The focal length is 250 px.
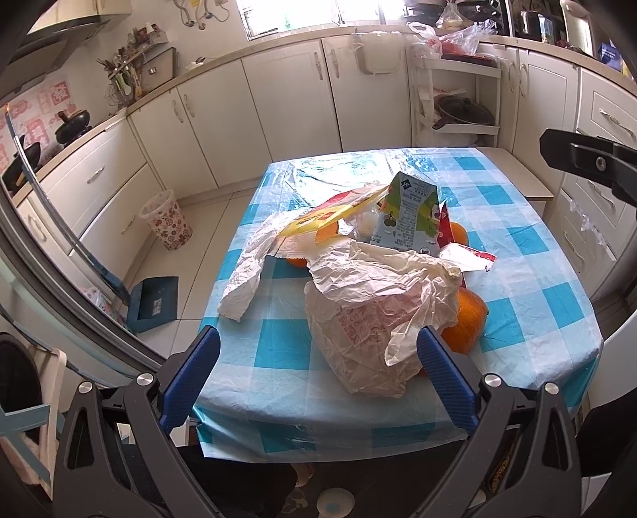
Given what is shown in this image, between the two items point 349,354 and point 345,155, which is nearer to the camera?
point 349,354

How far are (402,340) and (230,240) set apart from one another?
1.04 m

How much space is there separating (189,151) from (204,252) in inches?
23.47

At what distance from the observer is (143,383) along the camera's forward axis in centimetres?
6.0

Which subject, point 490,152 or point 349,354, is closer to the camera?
point 349,354

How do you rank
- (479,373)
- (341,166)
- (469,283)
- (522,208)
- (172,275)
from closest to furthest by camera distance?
(479,373), (469,283), (522,208), (341,166), (172,275)

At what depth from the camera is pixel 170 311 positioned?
0.85m

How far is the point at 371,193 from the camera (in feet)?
0.82

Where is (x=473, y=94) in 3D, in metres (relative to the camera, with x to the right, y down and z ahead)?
(0.771, -0.807, 0.814)

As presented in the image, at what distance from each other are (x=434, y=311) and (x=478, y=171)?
0.39m

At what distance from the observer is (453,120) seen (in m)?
0.79

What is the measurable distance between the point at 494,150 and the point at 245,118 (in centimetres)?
115.9

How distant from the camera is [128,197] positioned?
3.254 ft

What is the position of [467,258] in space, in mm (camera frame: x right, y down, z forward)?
(140, -1, 196)

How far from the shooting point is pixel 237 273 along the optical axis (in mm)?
285

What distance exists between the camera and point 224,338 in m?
0.25

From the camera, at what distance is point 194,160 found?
118.2cm
